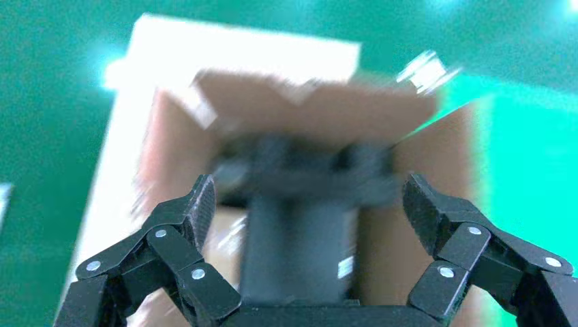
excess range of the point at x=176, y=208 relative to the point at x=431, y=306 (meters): 0.049
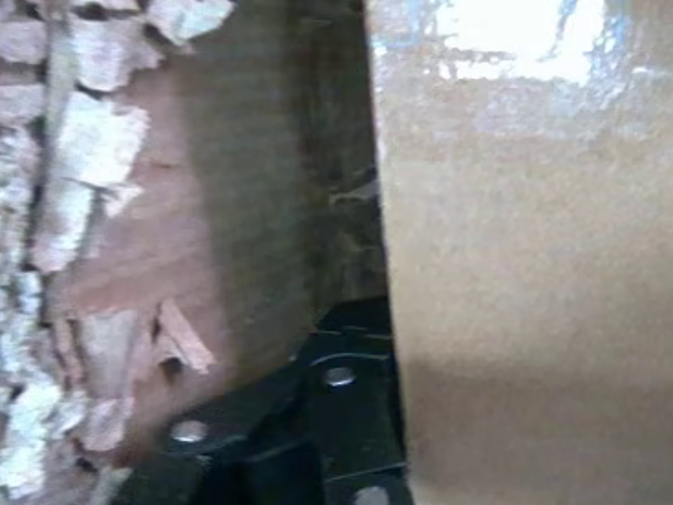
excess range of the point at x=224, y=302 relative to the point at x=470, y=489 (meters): 0.022
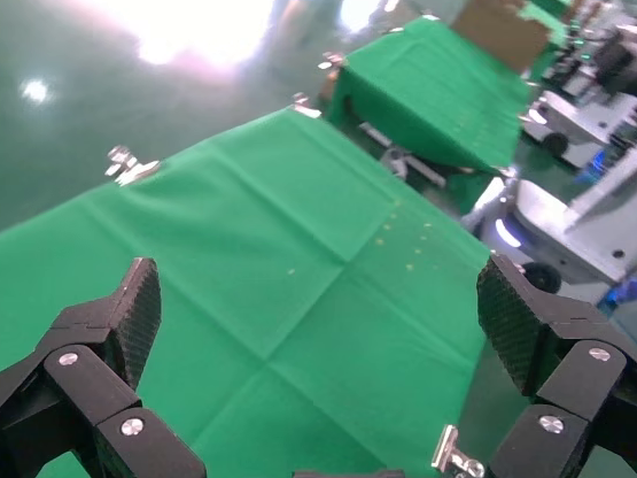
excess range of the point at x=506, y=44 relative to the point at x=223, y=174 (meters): 1.541
